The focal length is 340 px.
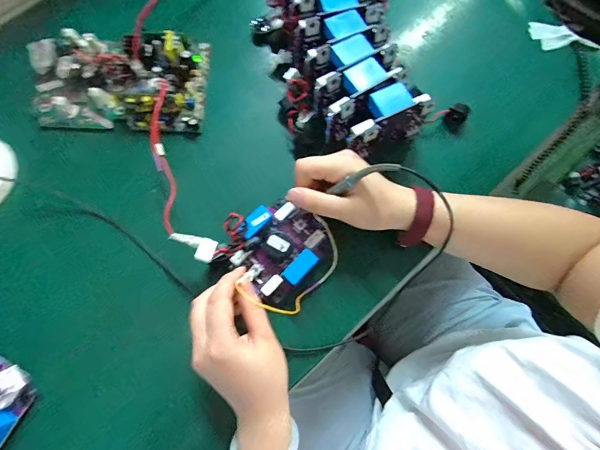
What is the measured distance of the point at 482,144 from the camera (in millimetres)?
656

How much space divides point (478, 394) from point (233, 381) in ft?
0.685

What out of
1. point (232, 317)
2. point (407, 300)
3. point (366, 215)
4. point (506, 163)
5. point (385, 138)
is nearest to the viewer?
point (232, 317)

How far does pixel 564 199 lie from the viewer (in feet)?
2.083

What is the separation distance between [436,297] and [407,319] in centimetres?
6.0

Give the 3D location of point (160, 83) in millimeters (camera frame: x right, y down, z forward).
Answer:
(-164, -166, 398)

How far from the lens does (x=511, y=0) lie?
0.469 metres

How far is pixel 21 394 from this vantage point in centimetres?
32.8

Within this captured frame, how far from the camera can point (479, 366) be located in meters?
0.302

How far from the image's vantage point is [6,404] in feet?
1.040

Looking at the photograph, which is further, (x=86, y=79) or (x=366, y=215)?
(x=86, y=79)

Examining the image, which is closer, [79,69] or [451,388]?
[451,388]

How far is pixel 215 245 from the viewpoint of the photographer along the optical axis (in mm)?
325

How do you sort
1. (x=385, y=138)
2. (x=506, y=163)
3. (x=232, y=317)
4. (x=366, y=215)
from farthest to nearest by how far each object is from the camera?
(x=506, y=163) → (x=385, y=138) → (x=366, y=215) → (x=232, y=317)

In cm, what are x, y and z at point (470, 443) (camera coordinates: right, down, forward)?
(13.3, 17.0, 26.4)

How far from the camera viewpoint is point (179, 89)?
40.7 cm

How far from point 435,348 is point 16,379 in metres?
0.492

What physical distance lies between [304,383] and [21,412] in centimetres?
31.0

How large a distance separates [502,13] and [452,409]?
1.711ft

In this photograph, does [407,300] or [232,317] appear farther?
[407,300]

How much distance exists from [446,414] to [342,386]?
0.684 feet

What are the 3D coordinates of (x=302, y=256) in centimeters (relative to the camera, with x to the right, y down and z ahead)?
(0.2, 3.1, 33.8)

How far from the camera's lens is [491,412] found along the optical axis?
10.72 inches
